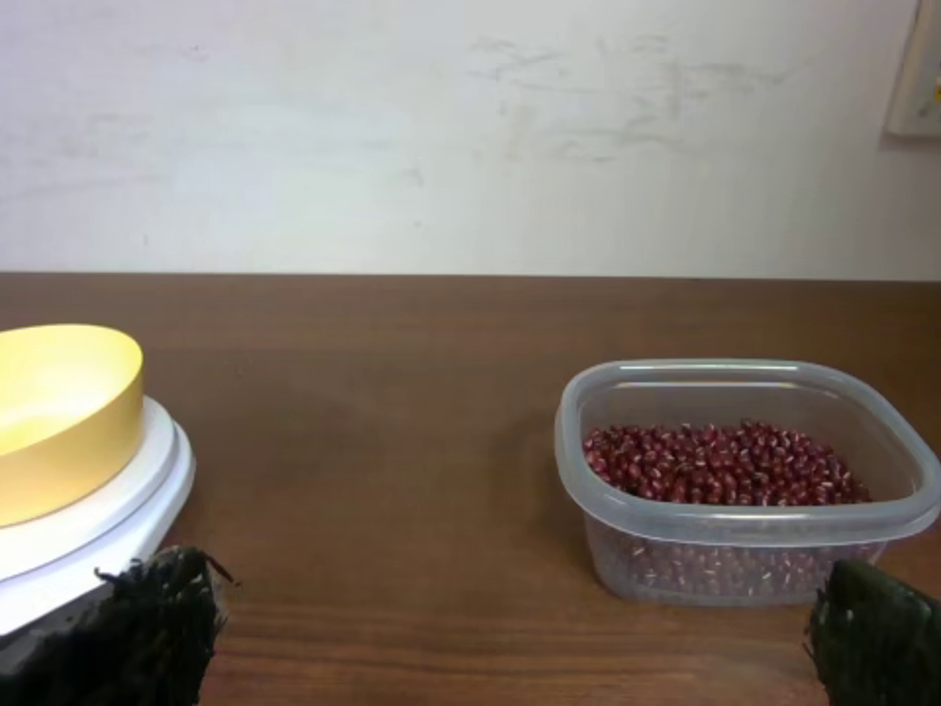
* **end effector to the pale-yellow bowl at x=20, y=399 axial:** 22.5 cm
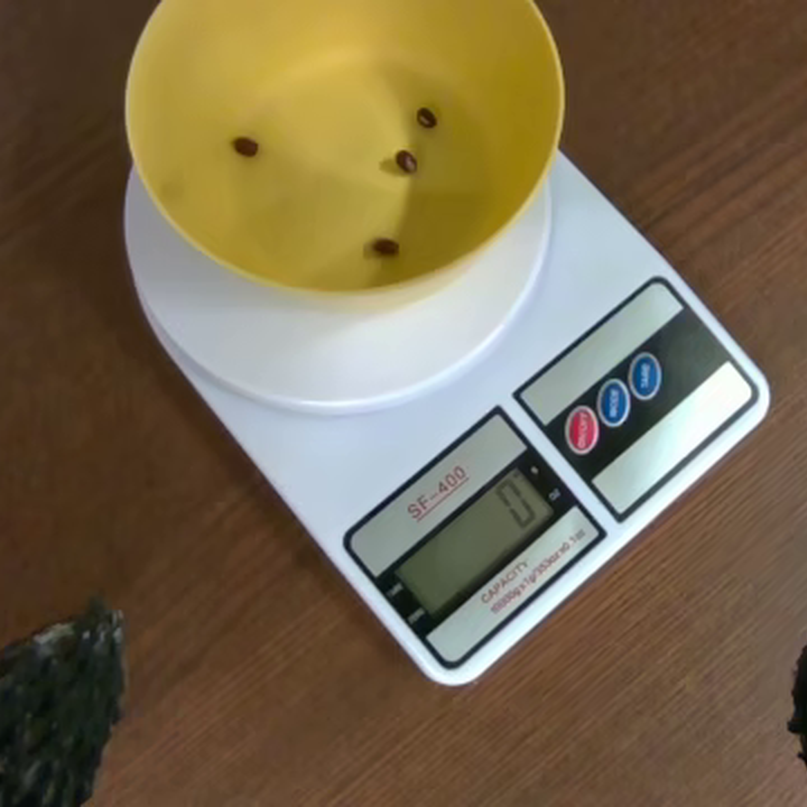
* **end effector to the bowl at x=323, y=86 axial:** 19.8 cm
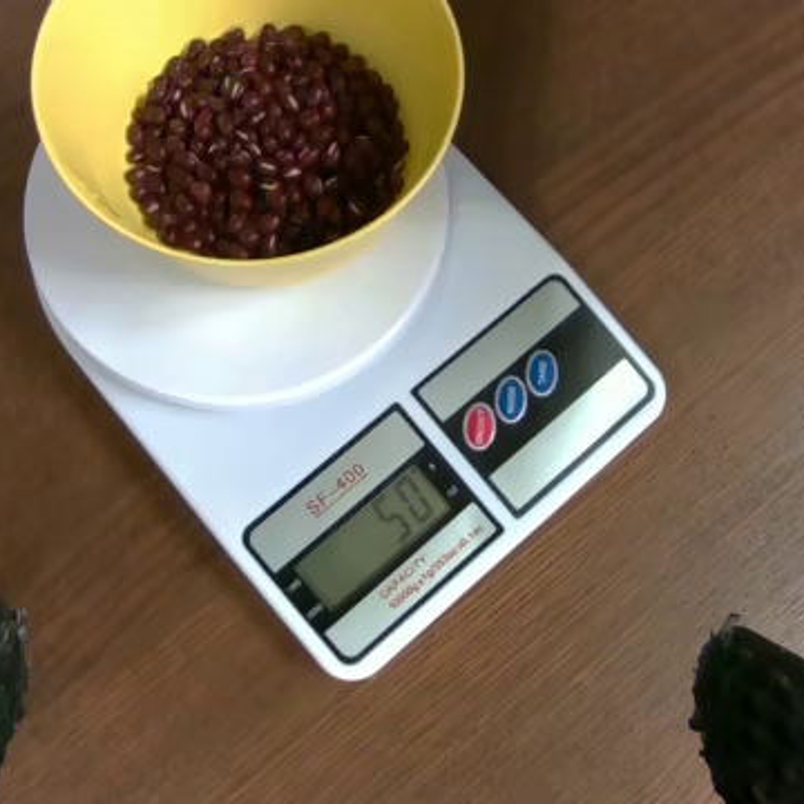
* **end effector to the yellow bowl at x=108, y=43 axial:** 17.4 cm
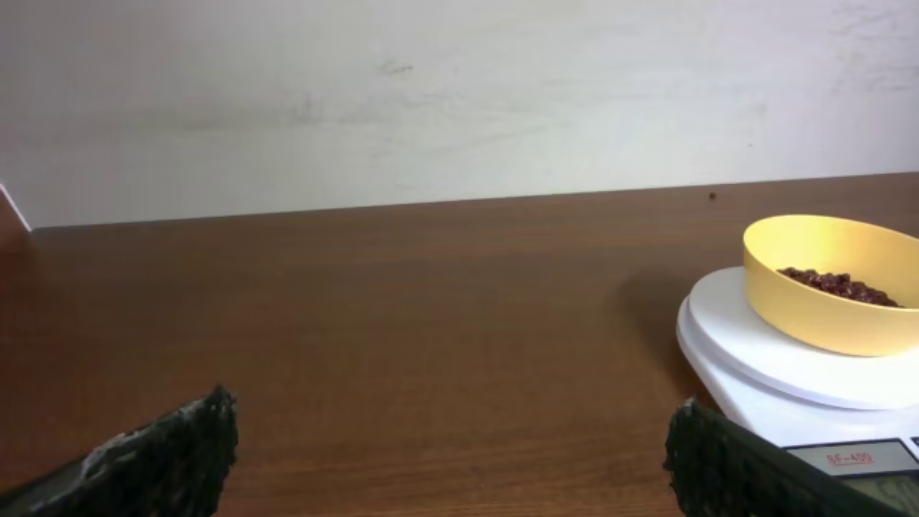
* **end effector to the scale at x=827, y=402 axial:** 13.3 cm
